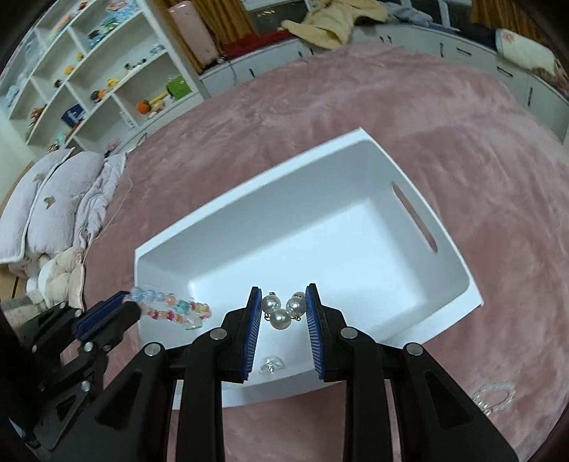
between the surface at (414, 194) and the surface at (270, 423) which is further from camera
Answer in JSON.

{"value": "surface at (270, 423)"}

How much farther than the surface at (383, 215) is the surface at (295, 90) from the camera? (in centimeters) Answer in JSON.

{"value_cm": 31.3}

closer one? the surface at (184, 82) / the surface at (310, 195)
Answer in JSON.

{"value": "surface at (310, 195)"}

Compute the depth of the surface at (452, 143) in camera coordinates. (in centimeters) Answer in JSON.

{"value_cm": 25.1}

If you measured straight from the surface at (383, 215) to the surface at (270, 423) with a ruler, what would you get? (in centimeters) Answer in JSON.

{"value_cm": 27.7}

